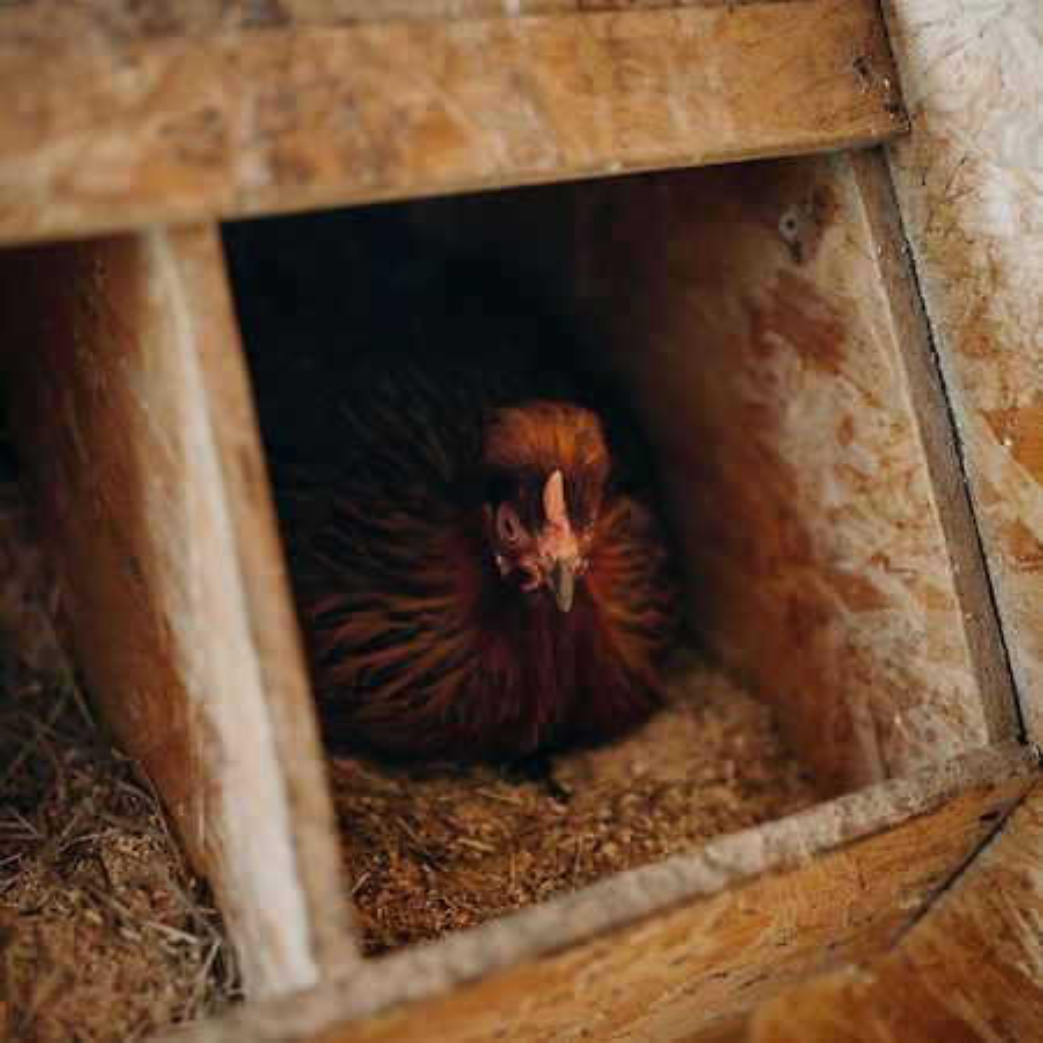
**Question:** How wide does the nesting box opening at (726,480) measure? In inches, please. Round it. Just the number.
**Answer:** 12

**Question:** depth from camera for the nesting box opening at (726,480)
In inches, please. Round it. Just the number.
**Answer:** 40

